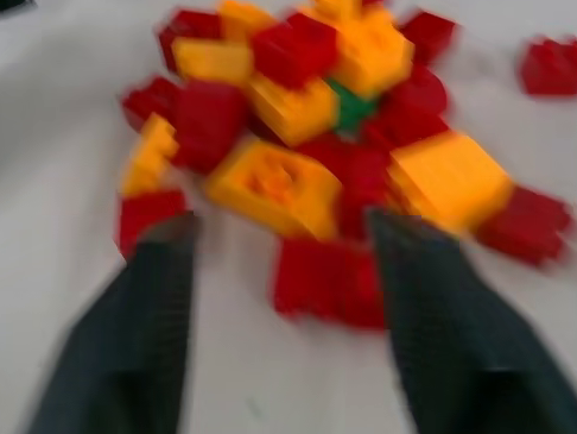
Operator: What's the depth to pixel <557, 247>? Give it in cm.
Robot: 18.3 cm from the camera.
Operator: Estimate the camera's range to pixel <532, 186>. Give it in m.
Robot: It's about 0.218 m away.
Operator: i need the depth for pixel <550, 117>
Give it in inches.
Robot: Estimated at 9.6 in.
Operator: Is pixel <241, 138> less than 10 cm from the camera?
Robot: No.
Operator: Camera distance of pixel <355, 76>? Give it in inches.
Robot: It's about 8.4 in away.
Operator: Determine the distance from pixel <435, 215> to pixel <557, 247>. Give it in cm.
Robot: My estimate is 4.7 cm.
